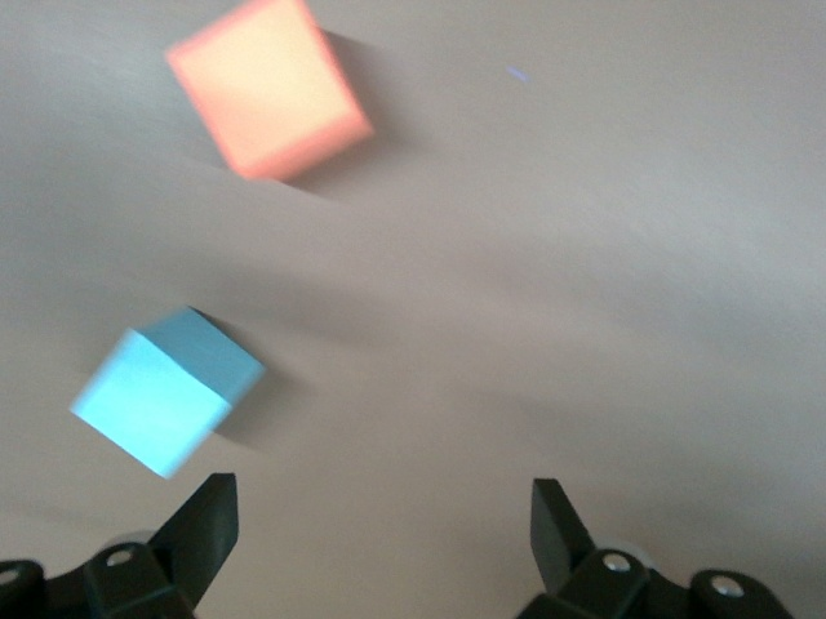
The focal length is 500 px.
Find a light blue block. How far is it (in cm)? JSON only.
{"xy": [161, 393], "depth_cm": 25.9}
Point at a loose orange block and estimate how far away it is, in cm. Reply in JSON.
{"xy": [265, 88], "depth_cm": 22.0}
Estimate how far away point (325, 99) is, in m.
0.220
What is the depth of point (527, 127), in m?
0.278
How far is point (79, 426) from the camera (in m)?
0.330
